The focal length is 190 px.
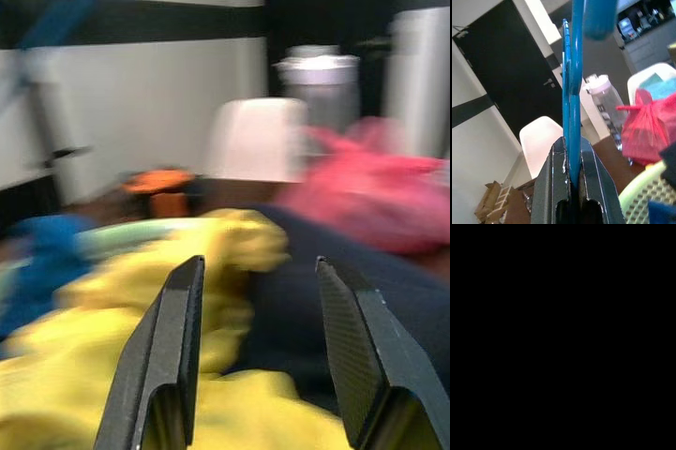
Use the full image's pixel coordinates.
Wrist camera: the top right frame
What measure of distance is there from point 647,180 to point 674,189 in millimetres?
36

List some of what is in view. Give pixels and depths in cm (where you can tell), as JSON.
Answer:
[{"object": "clear bottle", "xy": [605, 100]}, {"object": "flat blue hanger", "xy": [572, 94]}, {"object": "pink bag", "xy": [658, 123], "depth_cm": 44.0}]

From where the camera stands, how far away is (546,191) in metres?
0.068

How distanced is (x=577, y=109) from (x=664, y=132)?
16.18 inches

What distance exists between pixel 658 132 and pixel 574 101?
1.353 ft

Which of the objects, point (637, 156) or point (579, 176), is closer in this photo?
point (579, 176)

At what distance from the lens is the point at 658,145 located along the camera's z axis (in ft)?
1.382

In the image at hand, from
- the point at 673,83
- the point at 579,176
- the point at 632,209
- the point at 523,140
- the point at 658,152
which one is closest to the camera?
the point at 579,176

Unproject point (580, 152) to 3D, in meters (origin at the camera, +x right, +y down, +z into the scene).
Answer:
(0.007, 0.018, 0.085)

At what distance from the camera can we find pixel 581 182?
71 mm

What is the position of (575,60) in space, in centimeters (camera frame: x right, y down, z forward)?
(0.5, -2.0, 7.5)

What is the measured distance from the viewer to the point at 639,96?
1.681 ft

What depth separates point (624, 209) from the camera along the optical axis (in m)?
0.271

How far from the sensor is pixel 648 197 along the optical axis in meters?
0.287

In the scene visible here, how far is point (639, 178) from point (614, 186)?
25.4 cm

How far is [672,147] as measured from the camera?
0.967 feet

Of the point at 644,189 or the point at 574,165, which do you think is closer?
the point at 574,165

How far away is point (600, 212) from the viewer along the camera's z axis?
0.062 m
